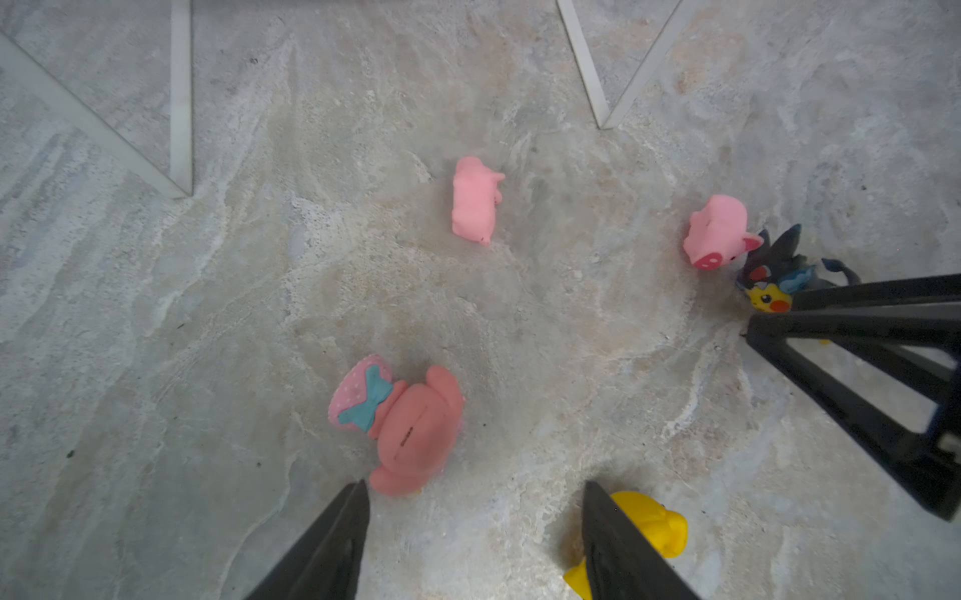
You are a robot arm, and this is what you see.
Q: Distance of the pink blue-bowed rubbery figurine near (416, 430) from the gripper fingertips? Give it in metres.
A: 0.059 m, roughly.
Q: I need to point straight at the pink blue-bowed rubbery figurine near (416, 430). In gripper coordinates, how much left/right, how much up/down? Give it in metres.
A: Move the gripper 0.025 m to the left and 0.025 m down.
